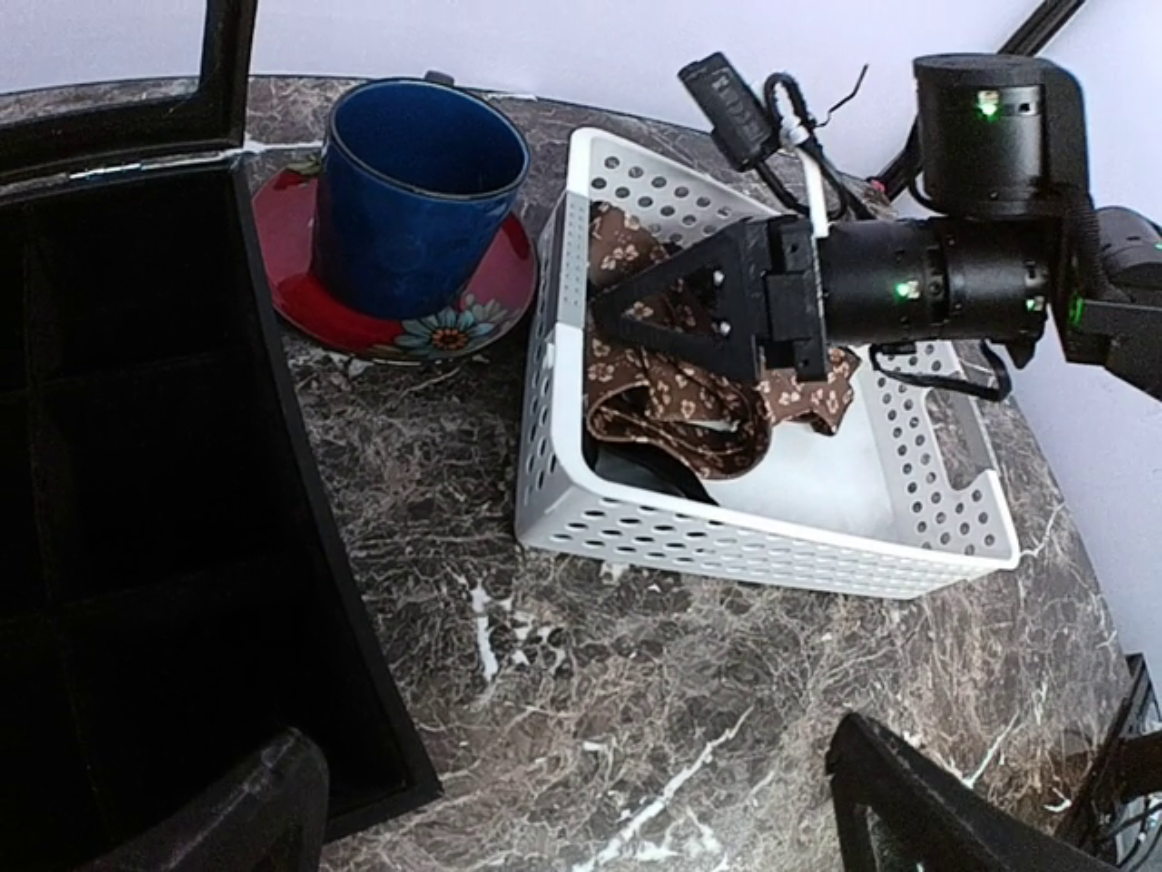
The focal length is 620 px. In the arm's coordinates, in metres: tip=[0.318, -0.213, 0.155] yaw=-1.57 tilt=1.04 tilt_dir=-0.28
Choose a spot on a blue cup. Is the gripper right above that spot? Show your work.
Blue cup: at (425, 168)
Spot straight below the gripper: (413, 775)
Offset right in the picture: about -0.037 m
Offset up in the picture: about 0.264 m
Picture right, in the arm's axes = (cos(yaw), sin(yaw)) = (cos(-1.57), sin(-1.57)) = (0.001, -1.000)
Picture up, in the arm's axes = (-sin(yaw), cos(yaw)) = (1.000, 0.001)
Move = offset right * picture right + offset up * picture up = -0.037 * (0.001, -1.000) + 0.264 * (1.000, 0.001) = (0.264, 0.037) m
Goal = tip + move = (0.318, -0.213) + (0.264, 0.037) = (0.582, -0.176) m
Distance to move = sqrt(0.264^2 + 0.037^2) = 0.267 m
Lined up (within 0.02 m)? 0.267 >= 0.02, so no
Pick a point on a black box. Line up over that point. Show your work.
Black box: at (184, 618)
Spot straight below the gripper: (413, 775)
Offset right in the picture: about -0.082 m
Offset up in the picture: about 0.035 m
Picture right, in the arm's axes = (cos(yaw), sin(yaw)) = (cos(-1.57), sin(-1.57)) = (0.001, -1.000)
Picture up, in the arm's axes = (-sin(yaw), cos(yaw)) = (1.000, 0.001)
Move = offset right * picture right + offset up * picture up = -0.082 * (0.001, -1.000) + 0.035 * (1.000, 0.001) = (0.035, 0.082) m
Goal = tip + move = (0.318, -0.213) + (0.035, 0.082) = (0.353, -0.131) m
Distance to move = sqrt(0.035^2 + 0.082^2) = 0.089 m
Lined up to begin with (within 0.02 m)? 0.089 >= 0.02, so no
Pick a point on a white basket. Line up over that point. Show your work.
White basket: at (950, 535)
Spot straight below the gripper: (413, 775)
Offset right in the picture: about 0.302 m
Offset up in the picture: about 0.121 m
Picture right, in the arm's axes = (cos(yaw), sin(yaw)) = (cos(-1.57), sin(-1.57)) = (0.001, -1.000)
Picture up, in the arm's axes = (-sin(yaw), cos(yaw)) = (1.000, 0.001)
Move = offset right * picture right + offset up * picture up = 0.302 * (0.001, -1.000) + 0.121 * (1.000, 0.001) = (0.121, -0.302) m
Goal = tip + move = (0.318, -0.213) + (0.121, -0.302) = (0.439, -0.515) m
Distance to move = sqrt(0.121^2 + (-0.302)^2) = 0.325 m
Lined up to begin with (within 0.02 m)? 0.325 >= 0.02, so no
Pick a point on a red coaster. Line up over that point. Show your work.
Red coaster: at (498, 295)
Spot straight below the gripper: (413, 775)
Offset right in the picture: about 0.018 m
Offset up in the picture: about 0.229 m
Picture right, in the arm's axes = (cos(yaw), sin(yaw)) = (cos(-1.57), sin(-1.57)) = (0.001, -1.000)
Picture up, in the arm's axes = (-sin(yaw), cos(yaw)) = (1.000, 0.001)
Move = offset right * picture right + offset up * picture up = 0.018 * (0.001, -1.000) + 0.229 * (1.000, 0.001) = (0.229, -0.018) m
Goal = tip + move = (0.318, -0.213) + (0.229, -0.018) = (0.547, -0.231) m
Distance to move = sqrt(0.229^2 + (-0.018)^2) = 0.230 m
Lined up to begin with (within 0.02 m)? 0.230 >= 0.02, so no
